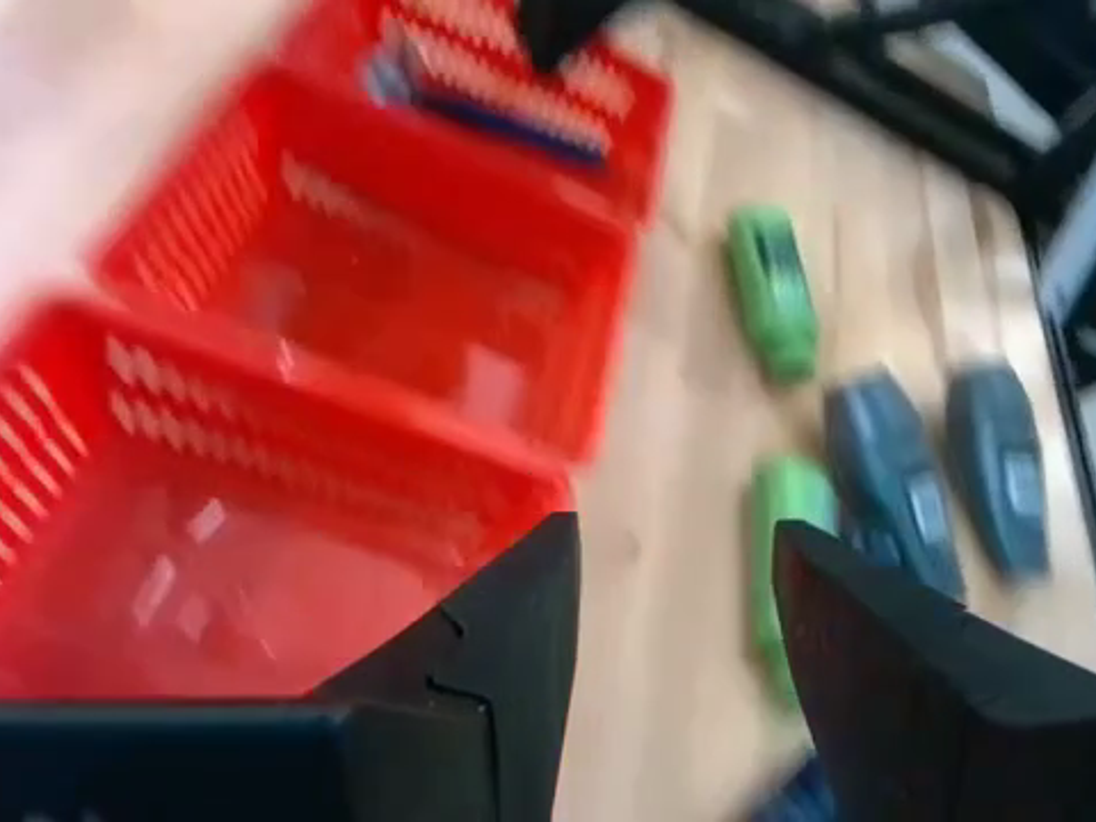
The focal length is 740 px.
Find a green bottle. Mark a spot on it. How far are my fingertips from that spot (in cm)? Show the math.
Where the fingertips would meet: pixel (679, 548), depth ~ 11.0 cm
Green bottle: pixel (775, 300), depth ~ 36.8 cm
Ahead = object depth - fingertip depth = 36.8 - 11.0 = 25.8 cm
Right of the fingertips ~ 7.1 cm
Down from the fingertips ~ -7.8 cm
Total distance = sqrt(ahead**2 + right**2 + down**2) = sqrt(25.8**2 + 7.1**2 + (-7.8)**2) = 27.9 cm
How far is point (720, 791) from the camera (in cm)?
26.5
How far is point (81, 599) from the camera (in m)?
0.207
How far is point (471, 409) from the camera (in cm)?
29.1
